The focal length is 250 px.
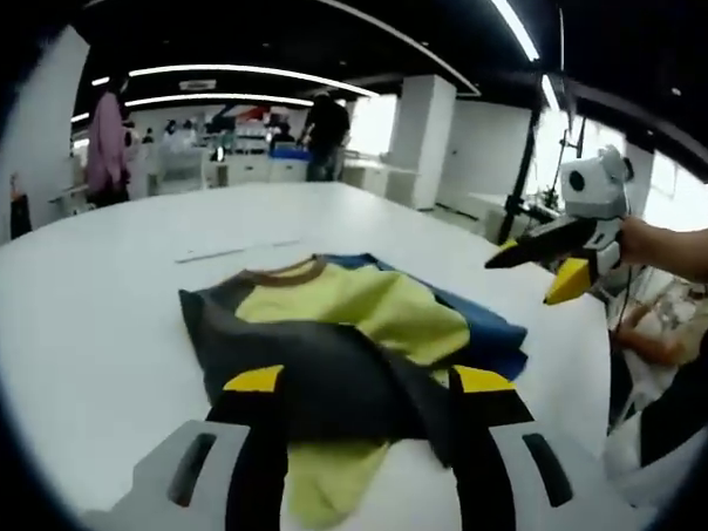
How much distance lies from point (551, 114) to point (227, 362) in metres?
5.346

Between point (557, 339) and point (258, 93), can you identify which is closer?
point (557, 339)

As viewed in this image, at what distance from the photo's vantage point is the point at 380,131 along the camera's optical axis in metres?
4.705

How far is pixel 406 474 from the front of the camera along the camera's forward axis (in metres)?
0.122

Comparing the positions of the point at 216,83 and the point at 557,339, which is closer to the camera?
the point at 557,339

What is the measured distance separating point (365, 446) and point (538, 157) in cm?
507.1

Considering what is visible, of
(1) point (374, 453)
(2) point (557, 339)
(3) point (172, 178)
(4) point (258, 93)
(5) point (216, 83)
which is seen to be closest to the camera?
(1) point (374, 453)

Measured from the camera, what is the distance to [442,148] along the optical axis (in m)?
4.127

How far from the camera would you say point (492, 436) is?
0.177 ft

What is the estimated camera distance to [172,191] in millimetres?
1639

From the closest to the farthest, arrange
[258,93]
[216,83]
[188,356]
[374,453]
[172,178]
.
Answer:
1. [374,453]
2. [188,356]
3. [172,178]
4. [216,83]
5. [258,93]

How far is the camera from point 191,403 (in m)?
0.143

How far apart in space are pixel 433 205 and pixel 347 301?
4.818m

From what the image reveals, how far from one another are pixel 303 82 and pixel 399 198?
3811 mm

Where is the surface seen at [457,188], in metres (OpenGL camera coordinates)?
(2.109, 1.592, -4.614)

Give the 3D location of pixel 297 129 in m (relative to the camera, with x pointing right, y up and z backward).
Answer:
(-1.433, 3.320, -5.354)

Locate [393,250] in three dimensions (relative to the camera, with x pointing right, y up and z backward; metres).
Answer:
(0.075, 0.029, -0.475)

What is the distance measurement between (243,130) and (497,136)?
17.441ft

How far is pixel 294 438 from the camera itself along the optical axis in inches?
5.37

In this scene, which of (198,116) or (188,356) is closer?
(188,356)

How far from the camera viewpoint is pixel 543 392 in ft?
0.598

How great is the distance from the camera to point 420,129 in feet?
12.532

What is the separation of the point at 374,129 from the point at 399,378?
18.149 feet
